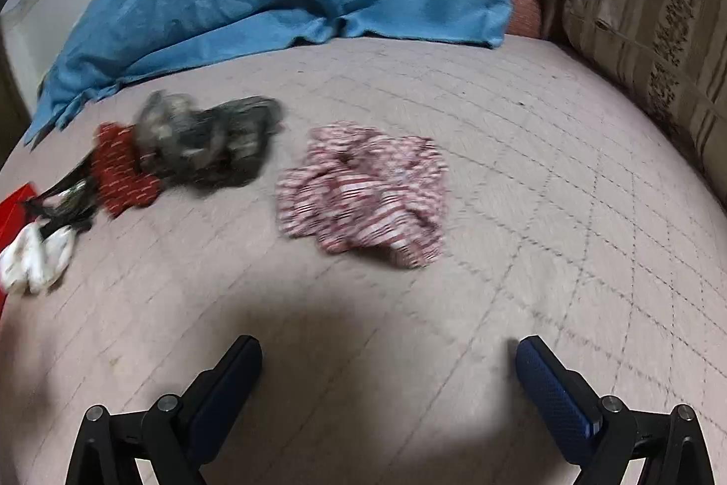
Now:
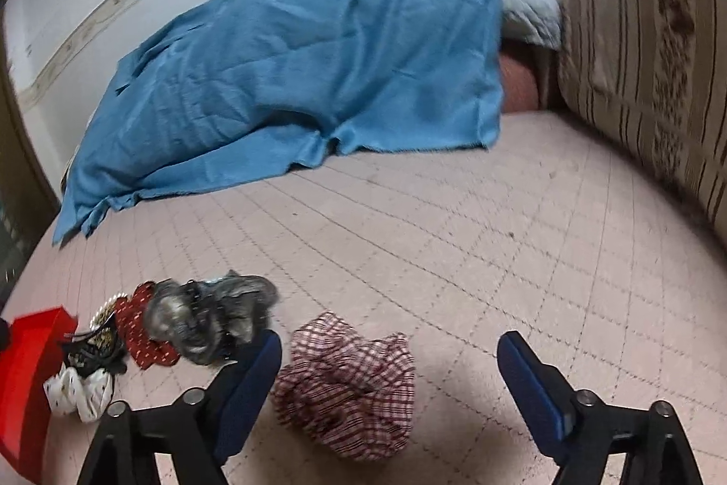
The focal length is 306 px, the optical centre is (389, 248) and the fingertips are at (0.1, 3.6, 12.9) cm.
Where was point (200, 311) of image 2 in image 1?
[201, 117]
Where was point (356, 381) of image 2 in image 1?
[385, 172]
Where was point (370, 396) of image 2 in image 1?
[402, 187]
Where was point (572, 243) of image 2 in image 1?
[576, 123]
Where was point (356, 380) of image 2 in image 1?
[385, 171]
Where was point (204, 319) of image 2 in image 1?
[206, 123]
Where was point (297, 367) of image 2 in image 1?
[311, 163]
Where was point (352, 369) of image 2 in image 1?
[381, 160]
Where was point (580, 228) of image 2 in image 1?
[581, 116]
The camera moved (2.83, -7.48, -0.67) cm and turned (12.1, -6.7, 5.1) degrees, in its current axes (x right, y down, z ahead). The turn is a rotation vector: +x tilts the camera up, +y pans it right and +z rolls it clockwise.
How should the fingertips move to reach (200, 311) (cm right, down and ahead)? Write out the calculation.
In image 1: (201, 117)
Lens distortion: too large to triangulate
Estimated depth ≈ 16.5 cm
Right of the camera ≈ -12.1 cm
Down from the camera ≈ 4.0 cm
Offset = (right, down, depth) − fingertips = (-12.1, 4.0, 16.5) − (0.1, 3.6, 12.9) = (-12.2, 0.4, 3.6) cm
Between the fingers? no
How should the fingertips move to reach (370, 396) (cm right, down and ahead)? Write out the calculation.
In image 1: (402, 187)
Lens distortion: too large to triangulate
Estimated depth ≈ 14.0 cm
Right of the camera ≈ -0.9 cm
Down from the camera ≈ 7.4 cm
Offset = (right, down, depth) − fingertips = (-0.9, 7.4, 14.0) − (0.1, 3.6, 12.9) = (-1.0, 3.8, 1.1) cm
Between the fingers? no
